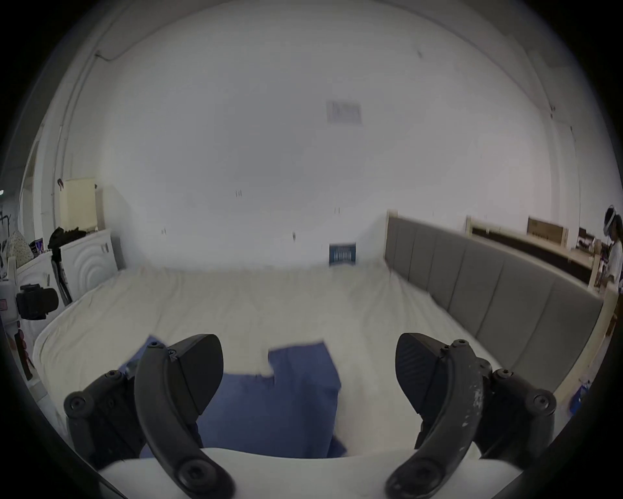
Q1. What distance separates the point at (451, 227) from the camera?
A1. Looks like 47.9 in.

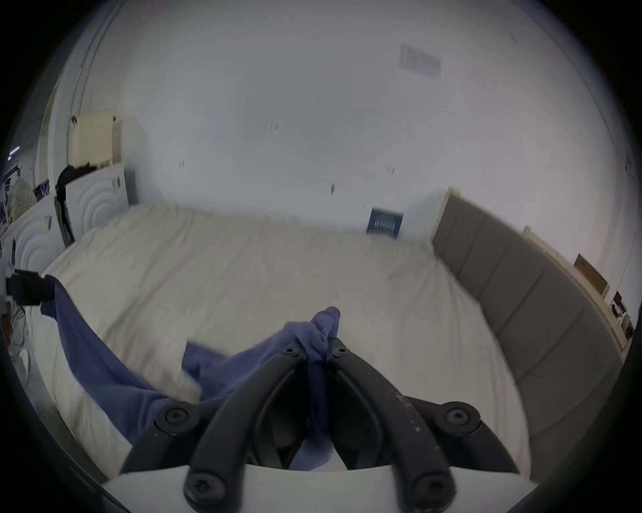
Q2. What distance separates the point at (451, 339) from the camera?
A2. Looks like 15.1 in.

